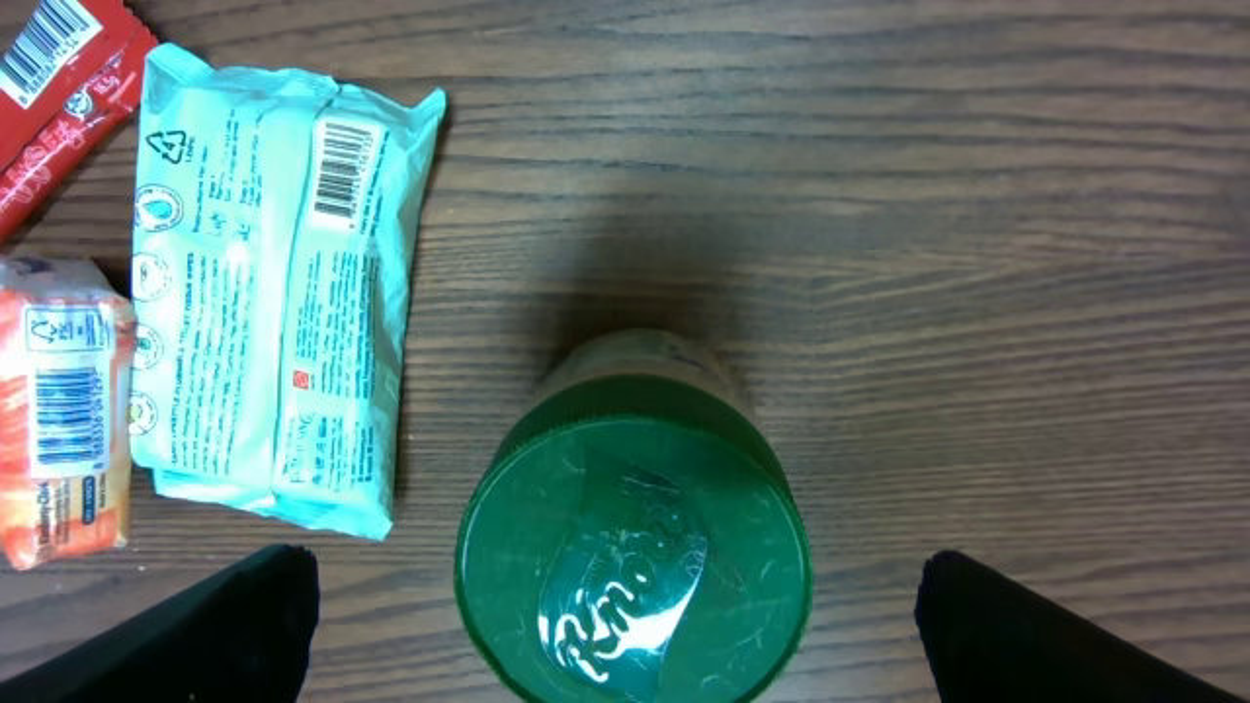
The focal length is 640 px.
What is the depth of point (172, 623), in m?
0.067
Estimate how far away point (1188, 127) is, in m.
0.169
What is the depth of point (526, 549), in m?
0.114
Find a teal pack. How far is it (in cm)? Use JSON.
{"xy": [284, 157], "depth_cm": 16.7}
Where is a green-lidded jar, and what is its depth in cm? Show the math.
Pixel: (635, 559)
Edge pixels: (465, 516), (799, 516)
Span in pixels = 799 - 465 = 334 px
True span: about 5.9 cm
Depth = focal length * true span / span in pixels = 640 * 5.9 / 334 = 11.3 cm
